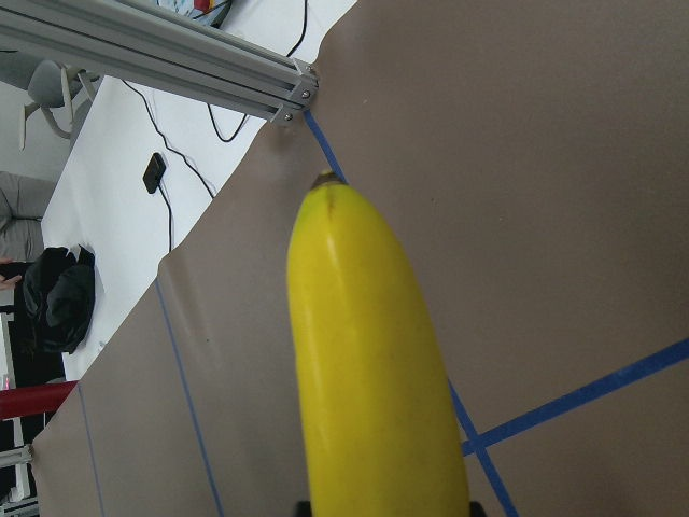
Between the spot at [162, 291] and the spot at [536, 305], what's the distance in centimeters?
The spot at [162, 291] and the spot at [536, 305] are 58.0 centimetres apart.

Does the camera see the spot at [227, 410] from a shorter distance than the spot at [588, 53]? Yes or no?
no

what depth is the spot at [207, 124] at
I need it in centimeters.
The z-distance from the camera to the spot at [207, 124] is 88.8 centimetres.

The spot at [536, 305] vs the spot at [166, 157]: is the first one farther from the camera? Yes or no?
no

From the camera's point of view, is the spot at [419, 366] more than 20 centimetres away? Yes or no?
no

